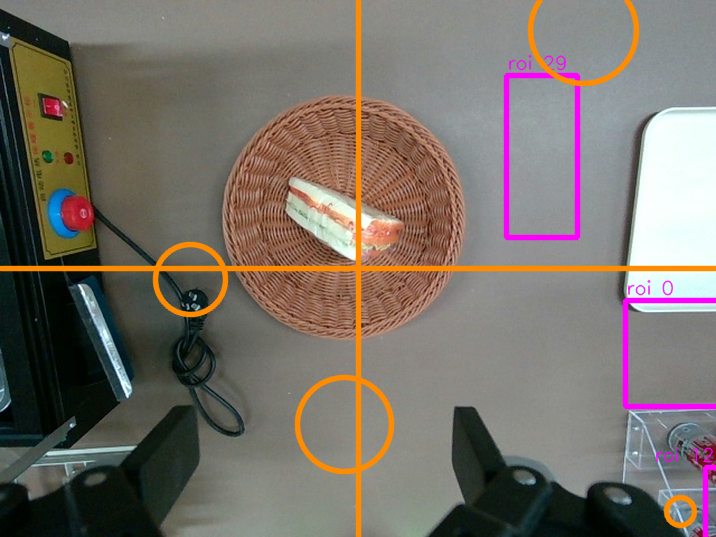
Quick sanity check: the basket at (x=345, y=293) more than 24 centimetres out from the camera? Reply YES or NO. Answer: YES
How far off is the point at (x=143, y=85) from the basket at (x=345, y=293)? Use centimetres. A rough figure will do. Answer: 37 centimetres
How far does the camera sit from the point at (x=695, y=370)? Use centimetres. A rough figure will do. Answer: 62 centimetres
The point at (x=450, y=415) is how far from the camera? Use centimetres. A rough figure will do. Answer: 64 centimetres
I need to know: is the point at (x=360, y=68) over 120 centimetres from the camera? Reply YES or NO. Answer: NO
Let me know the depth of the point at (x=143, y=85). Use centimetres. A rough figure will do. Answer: 55 centimetres
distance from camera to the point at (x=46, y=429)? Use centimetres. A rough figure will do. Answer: 48 centimetres
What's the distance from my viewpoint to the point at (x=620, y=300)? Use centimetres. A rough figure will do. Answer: 60 centimetres
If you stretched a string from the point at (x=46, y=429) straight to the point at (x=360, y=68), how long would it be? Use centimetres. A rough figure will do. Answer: 56 centimetres
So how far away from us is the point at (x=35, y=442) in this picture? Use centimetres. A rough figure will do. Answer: 48 centimetres
